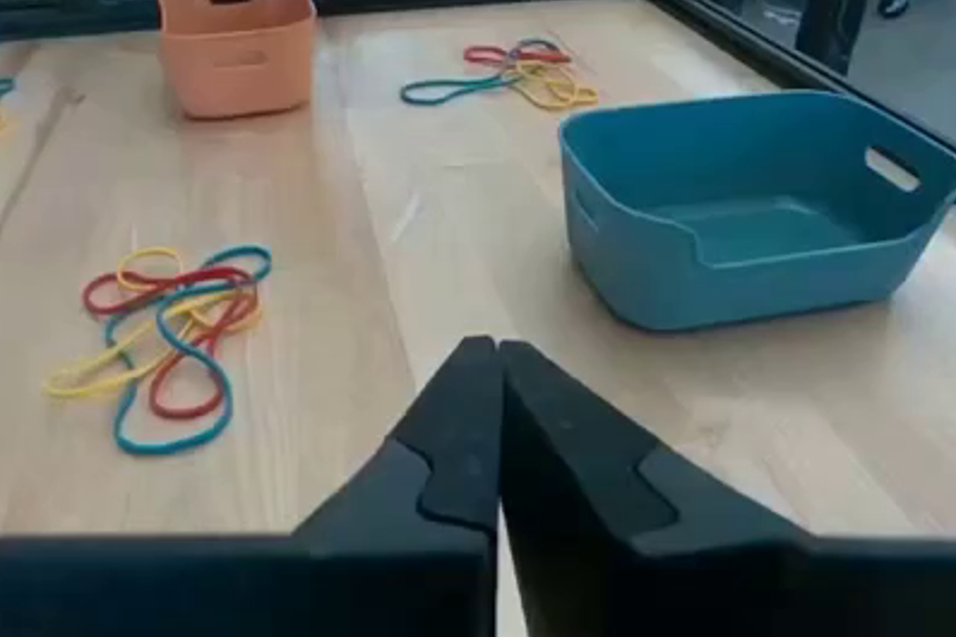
Q: Sorting detections by x descending, would the orange basket seen at column 236, row 37 come before or after an object sitting exactly at the image centre?
A: After.
Q: Is the orange basket seen at column 236, row 37 more or less of a hazard to an arm working on the right side of the view than to one on the left?
A: Less.
Q: Suppose you trimmed away the right half of the picture. Would most of the teal basket seen at column 738, row 212 remain?
A: No.
